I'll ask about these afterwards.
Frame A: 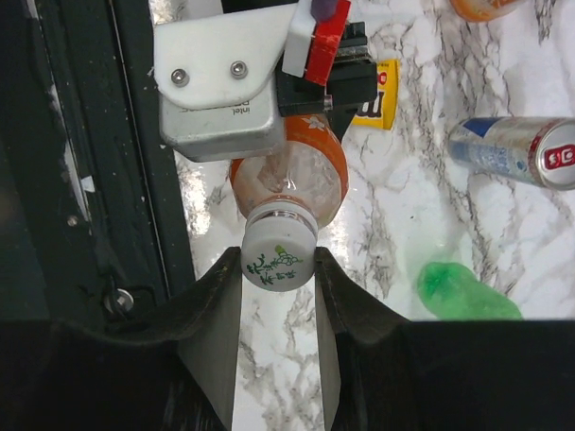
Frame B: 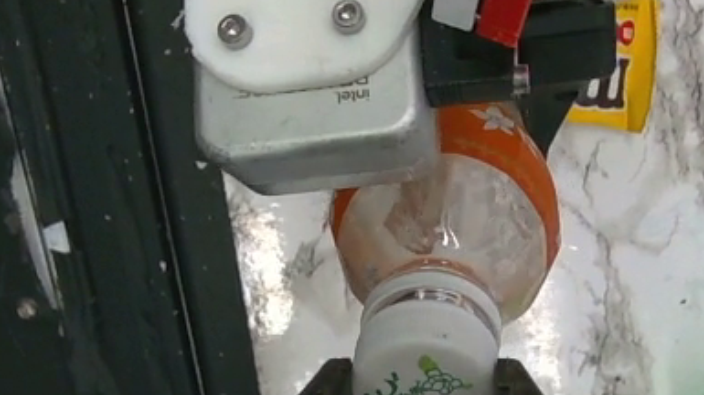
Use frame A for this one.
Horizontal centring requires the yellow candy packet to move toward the left.
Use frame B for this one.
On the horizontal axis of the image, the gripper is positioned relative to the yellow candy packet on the left.
